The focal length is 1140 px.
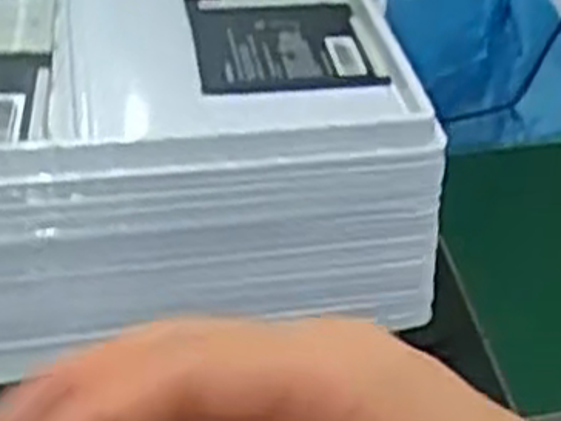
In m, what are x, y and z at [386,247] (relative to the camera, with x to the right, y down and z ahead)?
(0.052, 0.018, 0.558)

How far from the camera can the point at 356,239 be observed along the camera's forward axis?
1.813ft

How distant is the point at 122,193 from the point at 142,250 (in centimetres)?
3.2

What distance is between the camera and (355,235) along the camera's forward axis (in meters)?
0.551

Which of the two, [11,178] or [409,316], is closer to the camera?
[11,178]

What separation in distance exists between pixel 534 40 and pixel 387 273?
0.787 metres

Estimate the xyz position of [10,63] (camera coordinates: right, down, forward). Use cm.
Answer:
(-12.8, -6.9, 57.5)

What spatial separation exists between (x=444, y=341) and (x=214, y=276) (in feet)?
0.428

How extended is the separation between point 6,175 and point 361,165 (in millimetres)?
155

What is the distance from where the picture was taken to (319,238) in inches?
21.62

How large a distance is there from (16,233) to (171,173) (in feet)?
0.242

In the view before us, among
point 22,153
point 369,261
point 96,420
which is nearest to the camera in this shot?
point 96,420

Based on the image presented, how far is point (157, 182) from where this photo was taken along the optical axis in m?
0.519

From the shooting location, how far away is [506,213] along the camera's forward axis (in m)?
1.216

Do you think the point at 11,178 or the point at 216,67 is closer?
the point at 11,178

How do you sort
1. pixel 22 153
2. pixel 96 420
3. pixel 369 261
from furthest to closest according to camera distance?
pixel 369 261 → pixel 22 153 → pixel 96 420

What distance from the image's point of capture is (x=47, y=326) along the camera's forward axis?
1.799 ft

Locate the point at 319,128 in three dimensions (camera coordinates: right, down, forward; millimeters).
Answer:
(18, -36, 522)

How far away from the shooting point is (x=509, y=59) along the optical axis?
126.4 cm

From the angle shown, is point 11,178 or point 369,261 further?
point 369,261

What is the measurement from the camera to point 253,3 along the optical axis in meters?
0.652

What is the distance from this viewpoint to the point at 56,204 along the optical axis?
0.518m

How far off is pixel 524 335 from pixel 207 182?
32.56 inches
